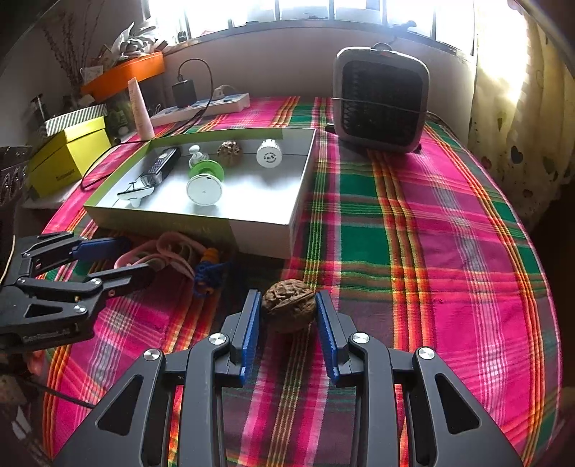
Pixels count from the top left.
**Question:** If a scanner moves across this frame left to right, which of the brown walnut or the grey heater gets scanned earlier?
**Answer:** the brown walnut

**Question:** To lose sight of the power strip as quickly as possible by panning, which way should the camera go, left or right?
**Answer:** right

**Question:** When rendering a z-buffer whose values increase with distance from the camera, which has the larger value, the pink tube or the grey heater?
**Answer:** the pink tube

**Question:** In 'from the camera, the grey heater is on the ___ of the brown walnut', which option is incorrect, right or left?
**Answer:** left

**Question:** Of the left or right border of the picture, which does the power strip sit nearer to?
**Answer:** left

